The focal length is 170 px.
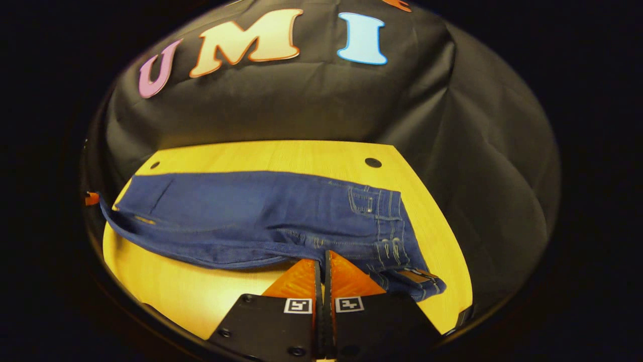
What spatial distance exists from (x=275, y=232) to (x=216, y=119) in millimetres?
534

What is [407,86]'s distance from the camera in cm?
47.3

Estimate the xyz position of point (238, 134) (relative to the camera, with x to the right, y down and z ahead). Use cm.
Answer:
(-32.0, -22.1, 54.1)

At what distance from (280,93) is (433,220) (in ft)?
2.045

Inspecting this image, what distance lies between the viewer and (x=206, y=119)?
0.453 meters

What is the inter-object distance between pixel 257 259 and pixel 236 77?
1.939 ft

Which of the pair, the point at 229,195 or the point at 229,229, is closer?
the point at 229,229

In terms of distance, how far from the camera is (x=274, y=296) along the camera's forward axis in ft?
0.230

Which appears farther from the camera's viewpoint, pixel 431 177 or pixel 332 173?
pixel 431 177

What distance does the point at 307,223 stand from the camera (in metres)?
0.272

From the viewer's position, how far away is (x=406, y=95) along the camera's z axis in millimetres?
505

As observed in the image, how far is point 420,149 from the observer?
695 millimetres

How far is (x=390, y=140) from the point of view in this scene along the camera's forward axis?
0.658 metres

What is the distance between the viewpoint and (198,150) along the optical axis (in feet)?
1.666

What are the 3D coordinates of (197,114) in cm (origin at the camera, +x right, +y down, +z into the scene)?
(-47.6, -30.9, 42.3)

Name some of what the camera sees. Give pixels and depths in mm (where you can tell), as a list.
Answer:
- counter [166, 286]
- jeans [261, 216]: 275 mm

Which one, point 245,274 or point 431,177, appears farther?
point 431,177

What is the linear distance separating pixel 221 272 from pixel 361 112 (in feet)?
2.217
